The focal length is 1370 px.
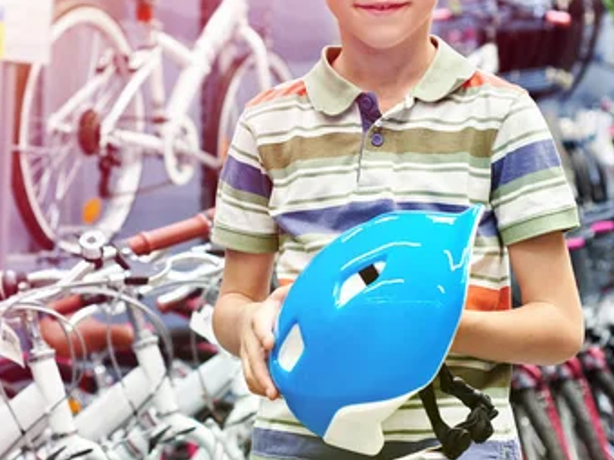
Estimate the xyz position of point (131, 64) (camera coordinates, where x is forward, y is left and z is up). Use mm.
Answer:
(3723, 481, 454)

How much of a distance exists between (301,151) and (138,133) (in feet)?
7.98

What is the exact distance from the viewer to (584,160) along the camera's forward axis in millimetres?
5465

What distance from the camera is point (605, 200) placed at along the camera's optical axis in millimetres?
5459

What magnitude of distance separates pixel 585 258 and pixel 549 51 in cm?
284

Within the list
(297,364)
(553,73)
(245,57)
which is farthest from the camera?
(553,73)

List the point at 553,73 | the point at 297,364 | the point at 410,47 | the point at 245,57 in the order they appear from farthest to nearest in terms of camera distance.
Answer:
the point at 553,73 → the point at 245,57 → the point at 410,47 → the point at 297,364

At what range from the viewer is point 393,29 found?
4.24ft

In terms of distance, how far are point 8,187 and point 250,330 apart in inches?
94.5

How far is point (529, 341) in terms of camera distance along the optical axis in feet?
4.11

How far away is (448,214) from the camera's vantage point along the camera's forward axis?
1.19 metres

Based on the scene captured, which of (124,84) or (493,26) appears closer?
(124,84)

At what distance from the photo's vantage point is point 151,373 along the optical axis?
2395 millimetres

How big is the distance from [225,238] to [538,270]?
12.6 inches

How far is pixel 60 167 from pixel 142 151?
0.93ft

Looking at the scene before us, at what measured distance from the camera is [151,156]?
12.7 ft

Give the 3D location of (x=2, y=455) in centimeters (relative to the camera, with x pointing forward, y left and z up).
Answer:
(235, 52, -39)

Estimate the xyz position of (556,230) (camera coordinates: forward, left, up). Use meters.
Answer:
(1.30, -0.24, 0.00)

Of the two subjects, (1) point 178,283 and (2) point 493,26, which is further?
(2) point 493,26

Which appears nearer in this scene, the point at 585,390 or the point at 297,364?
the point at 297,364

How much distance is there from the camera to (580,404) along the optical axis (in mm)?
3487

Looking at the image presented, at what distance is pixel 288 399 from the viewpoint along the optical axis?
1.16 metres

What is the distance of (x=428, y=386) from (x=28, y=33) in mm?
2189
